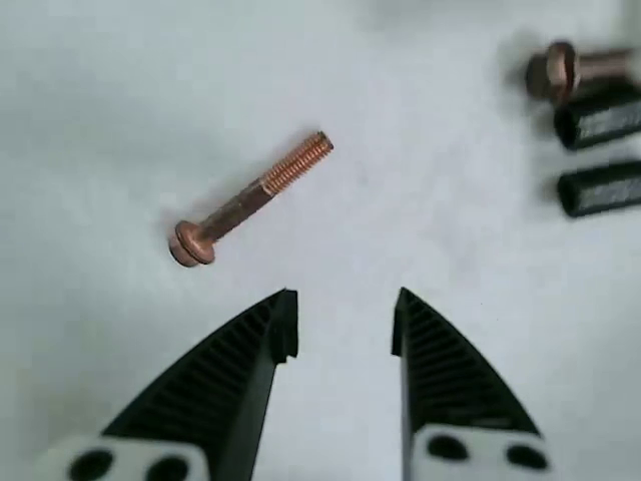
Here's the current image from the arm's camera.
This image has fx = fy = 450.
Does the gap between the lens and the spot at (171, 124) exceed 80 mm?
yep

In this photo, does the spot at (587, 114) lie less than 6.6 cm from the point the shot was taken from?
nope

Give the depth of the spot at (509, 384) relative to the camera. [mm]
224 mm

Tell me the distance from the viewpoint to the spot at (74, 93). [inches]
6.5 in

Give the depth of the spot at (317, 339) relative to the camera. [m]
0.213 m

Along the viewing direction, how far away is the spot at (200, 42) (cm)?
15.9 cm

